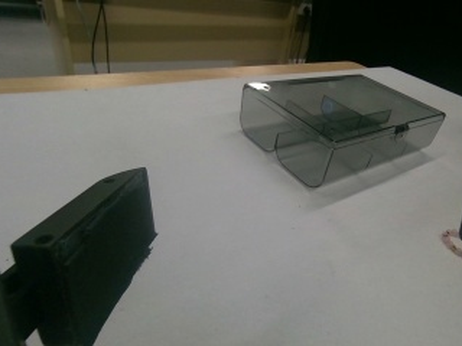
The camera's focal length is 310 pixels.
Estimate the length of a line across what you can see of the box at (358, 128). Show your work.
Physical size ≈ 20.5 cm
Opposite edges: (249, 137), (441, 122)
Size in pixels = √((441 − 249)² + (137 − 122)²) = 193 px
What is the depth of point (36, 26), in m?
2.690
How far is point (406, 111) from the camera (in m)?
0.364
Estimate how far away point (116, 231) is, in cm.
6.6
